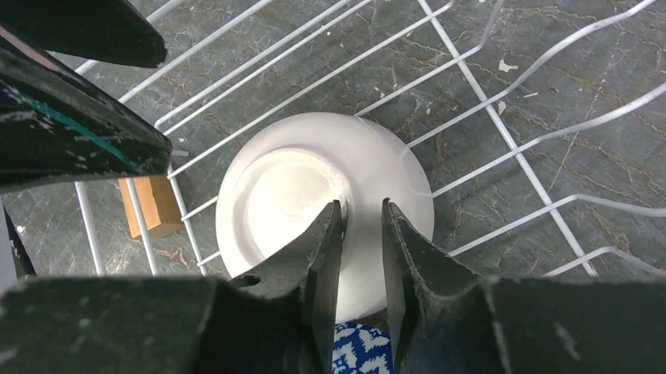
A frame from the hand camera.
1. Is the white bowl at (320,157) positioned less than 0.01 m from the arm's fingertips? Yes or no?
no
